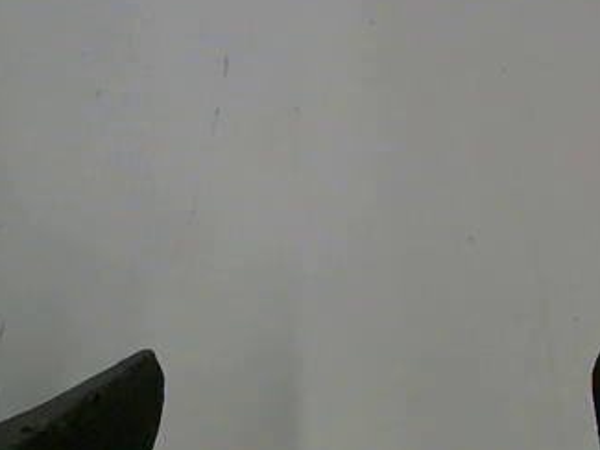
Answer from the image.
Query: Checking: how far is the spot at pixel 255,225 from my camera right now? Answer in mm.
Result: Roughly 268 mm from the viewpoint.
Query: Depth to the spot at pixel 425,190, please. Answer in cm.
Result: That's 31.5 cm.
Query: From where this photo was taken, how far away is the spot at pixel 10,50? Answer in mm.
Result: It's roughly 250 mm from the lens.
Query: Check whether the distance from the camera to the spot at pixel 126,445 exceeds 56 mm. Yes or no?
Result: yes
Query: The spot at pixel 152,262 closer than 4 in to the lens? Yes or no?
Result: no
